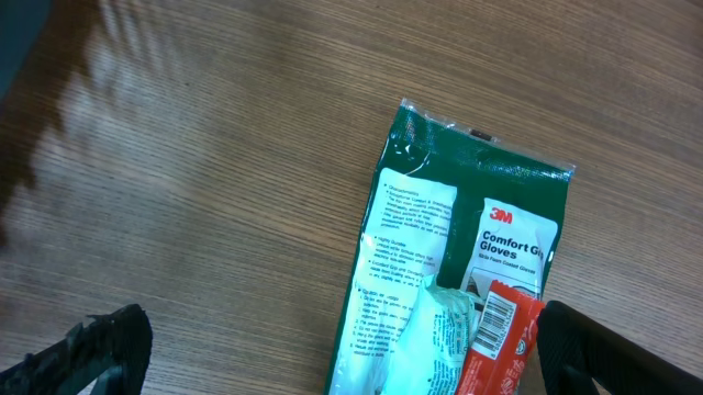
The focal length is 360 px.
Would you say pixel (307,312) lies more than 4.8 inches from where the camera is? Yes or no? Yes
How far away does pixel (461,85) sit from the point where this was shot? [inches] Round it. 10 inches
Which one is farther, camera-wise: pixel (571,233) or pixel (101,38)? Pixel (571,233)
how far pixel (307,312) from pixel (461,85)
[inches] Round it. 7 inches
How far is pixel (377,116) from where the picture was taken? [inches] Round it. 10 inches
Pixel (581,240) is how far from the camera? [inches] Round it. 10 inches
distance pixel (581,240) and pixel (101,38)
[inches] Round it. 14 inches
